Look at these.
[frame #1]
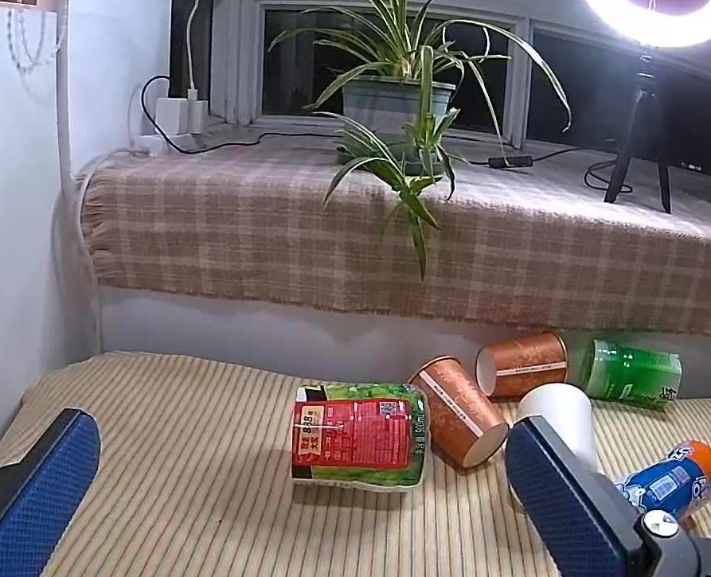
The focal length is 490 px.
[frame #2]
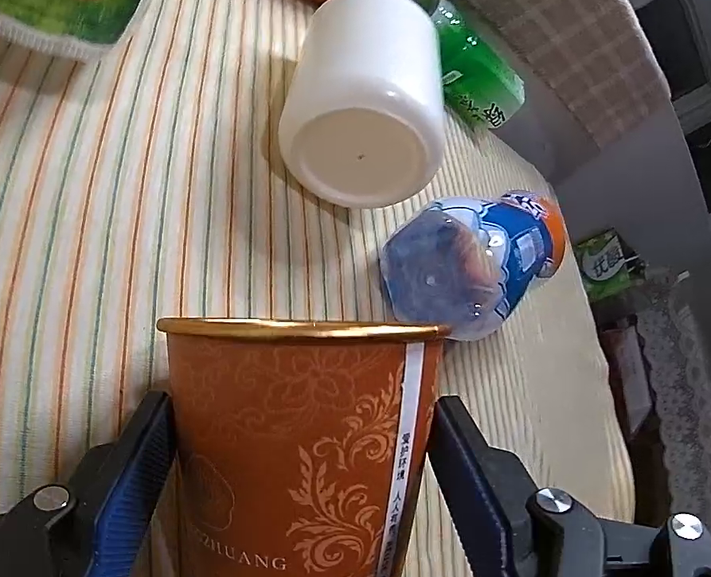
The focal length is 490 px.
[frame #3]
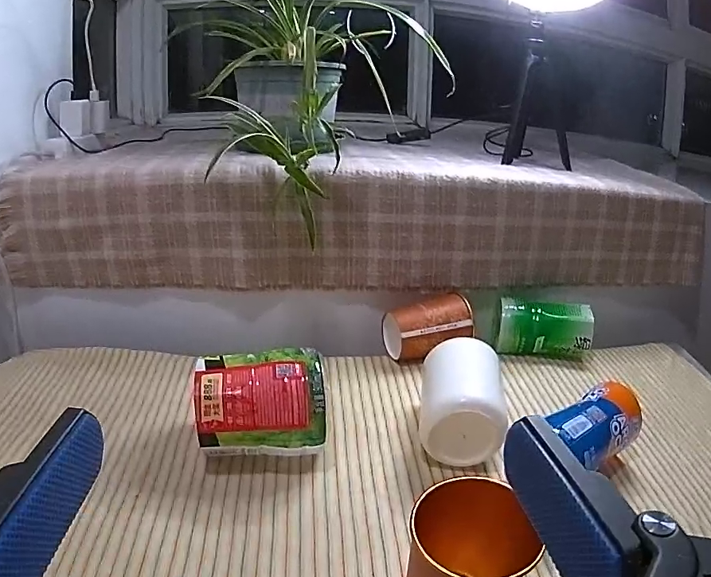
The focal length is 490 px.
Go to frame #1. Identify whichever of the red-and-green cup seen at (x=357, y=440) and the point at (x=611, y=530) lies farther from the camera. The red-and-green cup seen at (x=357, y=440).
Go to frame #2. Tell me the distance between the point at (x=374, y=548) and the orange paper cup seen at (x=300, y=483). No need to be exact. 25 millimetres.
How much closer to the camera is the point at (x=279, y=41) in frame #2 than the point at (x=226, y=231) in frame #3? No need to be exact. 248 millimetres.
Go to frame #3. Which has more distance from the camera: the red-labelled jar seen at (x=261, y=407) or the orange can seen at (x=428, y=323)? The orange can.
